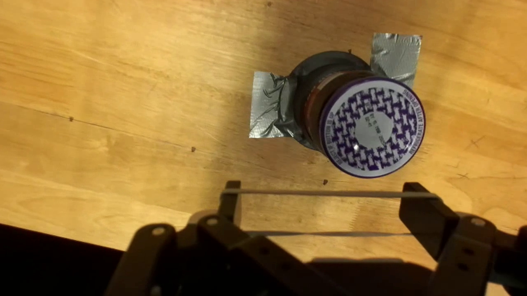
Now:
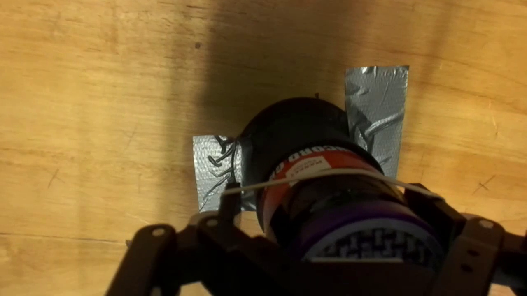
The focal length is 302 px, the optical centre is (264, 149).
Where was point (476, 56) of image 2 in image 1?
[476, 35]
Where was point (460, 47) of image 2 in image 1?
[463, 26]
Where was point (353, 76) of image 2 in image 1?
[378, 39]
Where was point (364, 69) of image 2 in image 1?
[387, 35]
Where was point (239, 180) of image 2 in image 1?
[283, 111]
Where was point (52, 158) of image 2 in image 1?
[154, 74]
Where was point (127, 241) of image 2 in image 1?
[192, 148]
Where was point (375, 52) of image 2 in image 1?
[397, 23]
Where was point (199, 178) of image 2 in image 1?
[254, 105]
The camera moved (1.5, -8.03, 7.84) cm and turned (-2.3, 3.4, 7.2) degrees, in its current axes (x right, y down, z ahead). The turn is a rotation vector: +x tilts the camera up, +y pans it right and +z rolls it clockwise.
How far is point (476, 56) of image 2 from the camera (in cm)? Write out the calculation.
In image 1: (476, 35)
Lens distortion: small
Corrected for the turn = (476, 35) rotated by (2.3, -3.4, -7.2) degrees = (438, 1)
Shift in y = 1 − 56 = -55 px
Pixels from centre = 1 − 149 = -148 px
Depth = (focal length × move down − pixels from centre × move ahead) / shift = (302 × (-8.03) − (-148) × 7.84) / (-55) = (-2425.06 − (-1160.32)) / (-55) = -1264.74 / (-55) = 23.0 cm
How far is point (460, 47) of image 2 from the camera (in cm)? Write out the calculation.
In image 1: (463, 26)
Lens distortion: small
Corrected for the turn = (463, 26) rotated by (2.3, -3.4, -7.2) degrees = (424, -6)
Shift in y = -6 − 47 = -53 px
Pixels from centre = -6 − 149 = -155 px
Depth = (focal length × move down − pixels from centre × move ahead) / shift = (302 × (-8.03) − (-155) × 7.84) / (-53) = (-2425.06 − (-1215.2)) / (-53) = -1209.86 / (-53) = 22.8 cm
